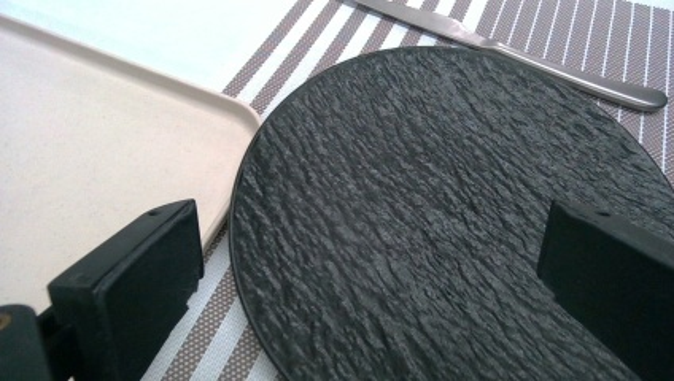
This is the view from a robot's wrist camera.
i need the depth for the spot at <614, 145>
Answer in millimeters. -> Close to 178 millimeters.
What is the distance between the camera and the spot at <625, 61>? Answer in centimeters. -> Estimated at 23.4 centimeters.
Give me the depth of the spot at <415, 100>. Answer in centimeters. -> Close to 20.1 centimeters.
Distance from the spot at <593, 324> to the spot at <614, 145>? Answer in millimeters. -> Looks like 145 millimeters.
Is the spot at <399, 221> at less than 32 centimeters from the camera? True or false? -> true
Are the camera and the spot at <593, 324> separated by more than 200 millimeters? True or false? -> false
